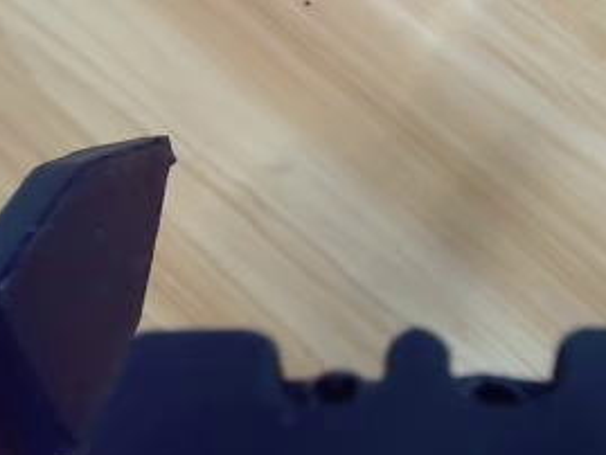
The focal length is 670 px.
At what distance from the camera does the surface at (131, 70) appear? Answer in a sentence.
The camera sees the surface at (131, 70) at a depth of 14.1 inches.
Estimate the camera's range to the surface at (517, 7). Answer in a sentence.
The estimated depth of the surface at (517, 7) from the camera is 13.3 inches.
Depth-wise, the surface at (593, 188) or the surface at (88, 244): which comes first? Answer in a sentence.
Of the surface at (88, 244) and the surface at (593, 188), the one nearer the lens is the surface at (88, 244).
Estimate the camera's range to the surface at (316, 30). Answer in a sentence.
From the viewpoint of this photo, the surface at (316, 30) is 13.8 inches away.
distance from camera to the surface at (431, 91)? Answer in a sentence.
The surface at (431, 91) is at a depth of 13.3 inches.
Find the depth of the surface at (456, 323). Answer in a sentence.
Looking through the camera, the surface at (456, 323) is about 12.4 inches away.
